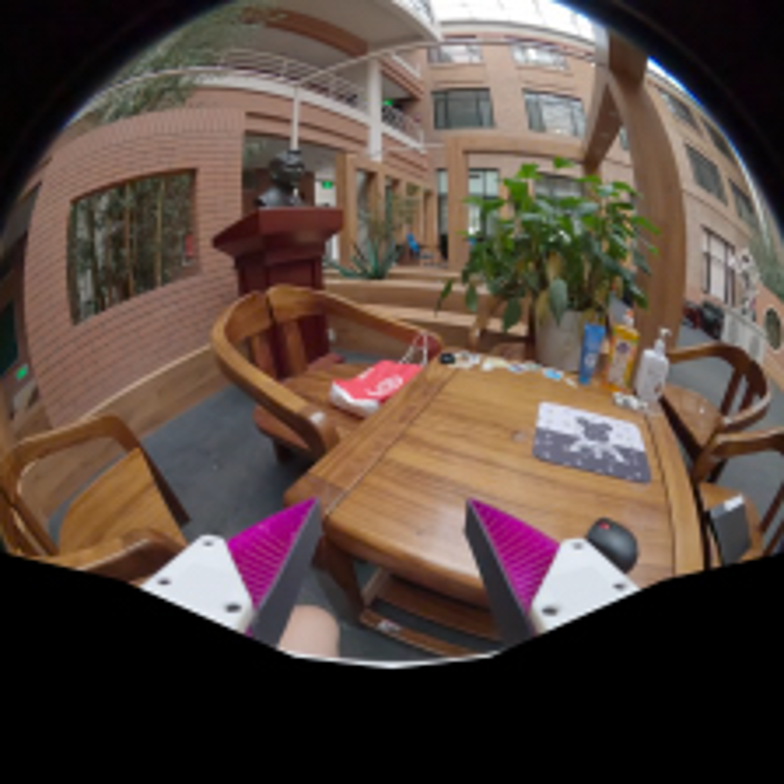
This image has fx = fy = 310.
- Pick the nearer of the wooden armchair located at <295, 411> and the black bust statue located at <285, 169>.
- the wooden armchair
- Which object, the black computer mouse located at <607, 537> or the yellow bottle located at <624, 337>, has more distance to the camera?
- the yellow bottle
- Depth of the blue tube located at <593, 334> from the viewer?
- 648 millimetres
